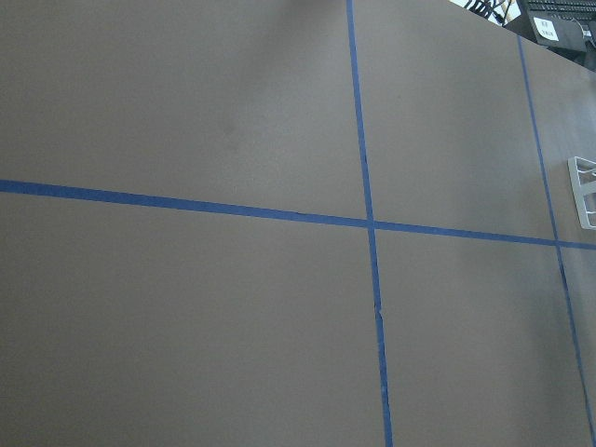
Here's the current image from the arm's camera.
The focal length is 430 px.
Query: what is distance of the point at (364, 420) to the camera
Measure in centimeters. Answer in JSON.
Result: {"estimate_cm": 44.8}
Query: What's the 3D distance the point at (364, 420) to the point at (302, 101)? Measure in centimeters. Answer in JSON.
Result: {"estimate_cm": 35.7}
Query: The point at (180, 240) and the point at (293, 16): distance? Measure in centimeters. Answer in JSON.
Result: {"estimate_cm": 32.0}
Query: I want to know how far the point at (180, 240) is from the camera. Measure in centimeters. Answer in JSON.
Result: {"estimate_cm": 39.6}
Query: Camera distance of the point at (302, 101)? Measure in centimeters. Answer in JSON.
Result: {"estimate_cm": 50.7}
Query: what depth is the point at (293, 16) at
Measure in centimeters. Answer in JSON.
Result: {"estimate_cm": 53.1}
